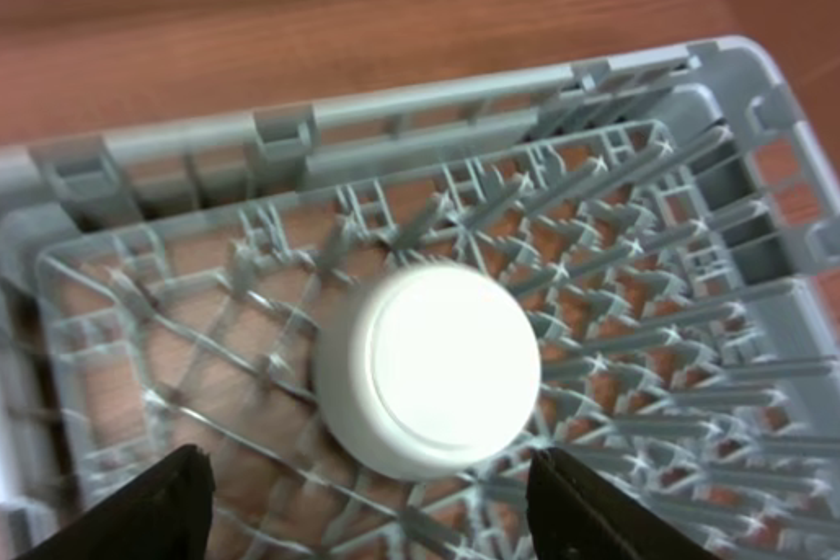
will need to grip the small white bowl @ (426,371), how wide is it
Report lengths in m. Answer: 0.114 m
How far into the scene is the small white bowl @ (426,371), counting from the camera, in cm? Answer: 24.2 cm
